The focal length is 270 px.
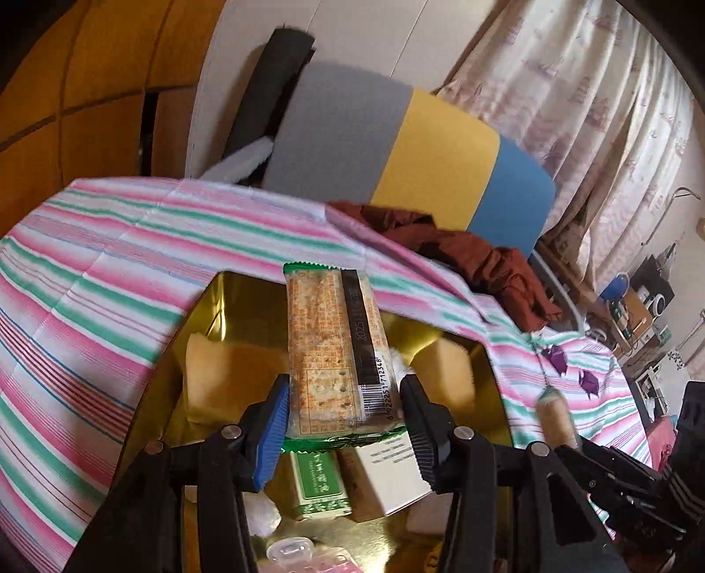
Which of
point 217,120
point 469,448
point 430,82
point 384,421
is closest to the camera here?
point 469,448

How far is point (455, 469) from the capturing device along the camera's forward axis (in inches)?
2.68

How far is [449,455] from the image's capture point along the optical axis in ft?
0.242

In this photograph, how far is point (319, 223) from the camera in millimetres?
386

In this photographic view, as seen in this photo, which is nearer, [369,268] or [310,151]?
[369,268]

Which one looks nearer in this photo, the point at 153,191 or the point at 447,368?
the point at 447,368

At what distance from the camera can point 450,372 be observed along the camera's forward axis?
0.208 m

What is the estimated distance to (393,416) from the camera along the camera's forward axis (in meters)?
0.108

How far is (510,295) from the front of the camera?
0.408 m

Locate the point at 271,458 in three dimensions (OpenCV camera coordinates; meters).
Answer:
(-0.026, 0.052, 0.080)

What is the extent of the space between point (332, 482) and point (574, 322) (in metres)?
0.992

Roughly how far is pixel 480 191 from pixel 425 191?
0.222 meters

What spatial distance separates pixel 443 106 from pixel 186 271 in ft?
3.104

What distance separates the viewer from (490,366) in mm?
235

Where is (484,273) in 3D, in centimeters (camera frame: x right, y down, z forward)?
(24.2, -6.0, 42.6)

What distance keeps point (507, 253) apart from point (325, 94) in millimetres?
763

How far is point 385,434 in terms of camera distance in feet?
0.378

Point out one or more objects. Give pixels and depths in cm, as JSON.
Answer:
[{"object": "green box", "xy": [319, 484], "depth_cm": 13.7}, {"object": "green-edged cracker packet", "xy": [335, 353], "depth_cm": 12.5}, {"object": "white box", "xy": [387, 471], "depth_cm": 13.6}, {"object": "open gold tin", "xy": [220, 304], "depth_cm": 22.7}]
